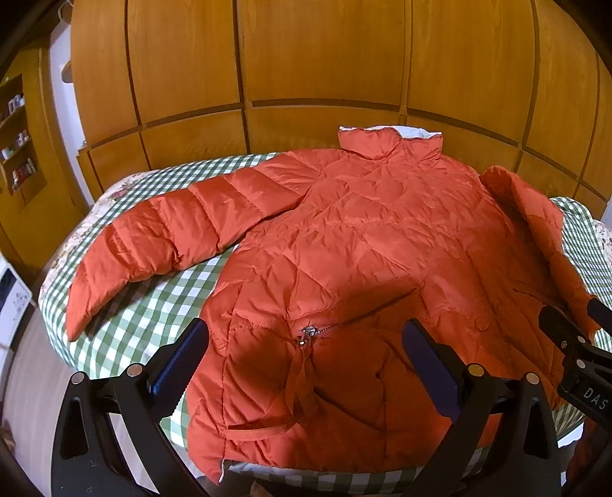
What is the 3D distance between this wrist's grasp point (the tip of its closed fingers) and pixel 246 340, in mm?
93

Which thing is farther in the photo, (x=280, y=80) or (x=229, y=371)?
(x=280, y=80)

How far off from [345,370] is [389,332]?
59 millimetres

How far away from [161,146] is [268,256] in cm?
62.2

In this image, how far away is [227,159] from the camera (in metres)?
0.537

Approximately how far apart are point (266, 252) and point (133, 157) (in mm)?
729

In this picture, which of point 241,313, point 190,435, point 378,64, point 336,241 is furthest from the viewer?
point 378,64

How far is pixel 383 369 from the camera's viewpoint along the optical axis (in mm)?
165

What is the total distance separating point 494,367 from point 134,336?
1.246ft

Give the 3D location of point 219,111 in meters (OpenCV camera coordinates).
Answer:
(-0.235, -0.379, 0.518)

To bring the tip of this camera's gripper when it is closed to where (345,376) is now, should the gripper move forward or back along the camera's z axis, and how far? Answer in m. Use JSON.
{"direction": "forward", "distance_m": 0.032}

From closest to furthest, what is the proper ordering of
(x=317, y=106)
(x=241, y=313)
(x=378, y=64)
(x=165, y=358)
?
(x=165, y=358) < (x=241, y=313) < (x=378, y=64) < (x=317, y=106)

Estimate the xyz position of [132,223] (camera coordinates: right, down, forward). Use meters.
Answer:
(-0.269, -0.045, 0.288)

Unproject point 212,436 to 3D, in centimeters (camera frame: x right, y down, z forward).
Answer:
(-7.1, 13.8, 12.6)

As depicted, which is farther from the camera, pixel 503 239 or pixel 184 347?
pixel 503 239

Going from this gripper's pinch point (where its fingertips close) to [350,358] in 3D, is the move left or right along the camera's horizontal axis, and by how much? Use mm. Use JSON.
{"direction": "right", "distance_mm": 36}

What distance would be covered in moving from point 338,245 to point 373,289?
0.071 meters

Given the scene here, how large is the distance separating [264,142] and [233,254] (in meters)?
0.406

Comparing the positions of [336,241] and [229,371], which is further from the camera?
[336,241]

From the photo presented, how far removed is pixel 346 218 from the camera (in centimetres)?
31.3

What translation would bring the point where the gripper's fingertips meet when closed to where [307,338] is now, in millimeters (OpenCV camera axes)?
(1, 42, 73)

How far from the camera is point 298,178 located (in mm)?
402

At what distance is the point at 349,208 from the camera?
0.330m

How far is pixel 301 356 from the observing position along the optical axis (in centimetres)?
17.9

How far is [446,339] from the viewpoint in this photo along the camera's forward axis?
7.19 inches

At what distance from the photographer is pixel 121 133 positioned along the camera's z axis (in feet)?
1.780

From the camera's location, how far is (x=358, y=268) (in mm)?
255
